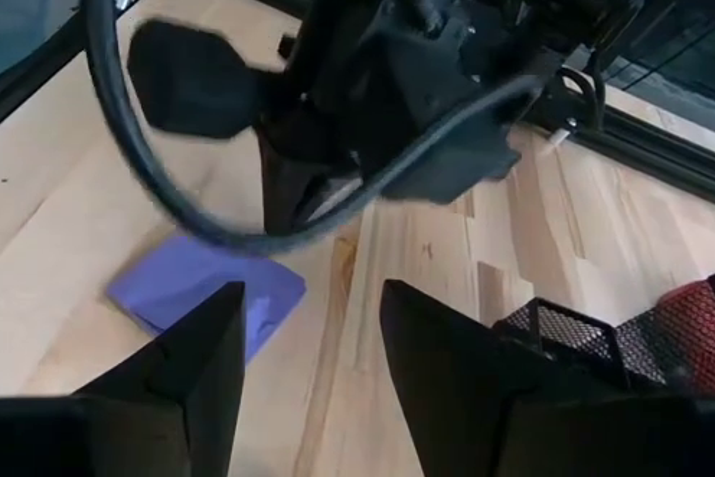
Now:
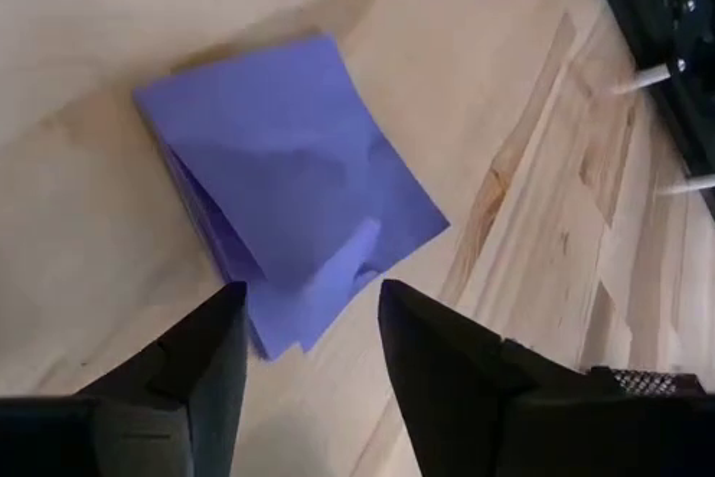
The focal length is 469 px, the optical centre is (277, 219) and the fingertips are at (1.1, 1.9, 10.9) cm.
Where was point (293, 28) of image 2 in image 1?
[170, 227]
